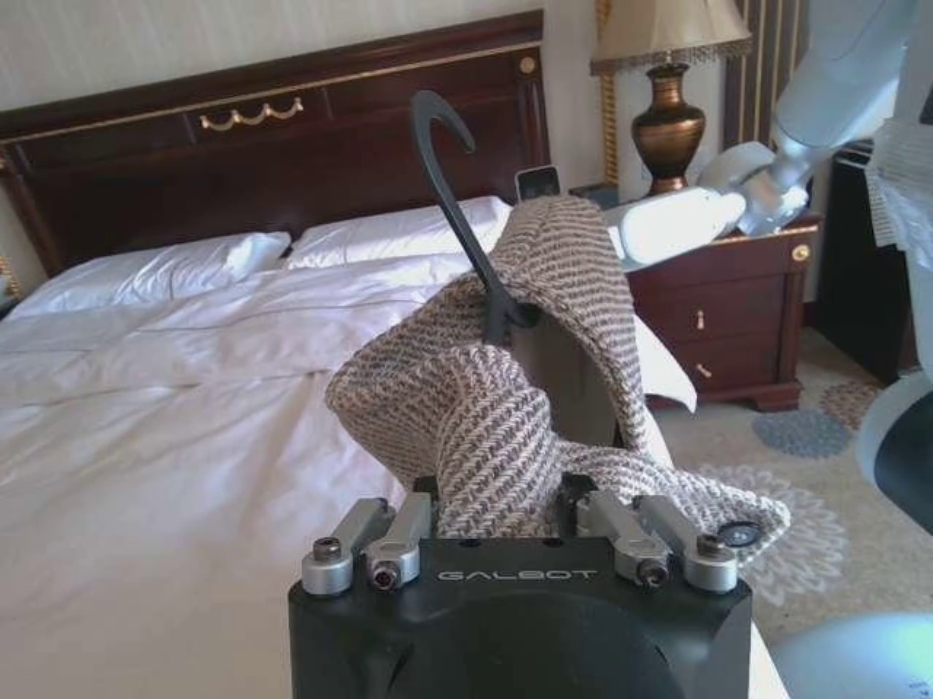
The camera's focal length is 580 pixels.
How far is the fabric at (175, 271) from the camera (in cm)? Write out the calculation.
Physical span ≈ 78.9 cm
Edges: (28, 297), (281, 254)
Apparent span = √((281 - 28)² + (297 - 254)²) = 257 px
Depth = focal length × physical span / apparent span = 580 × 78.9 / 257 = 178.1 cm
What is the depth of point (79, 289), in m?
1.794
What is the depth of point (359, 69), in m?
1.802
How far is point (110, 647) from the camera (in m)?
0.586
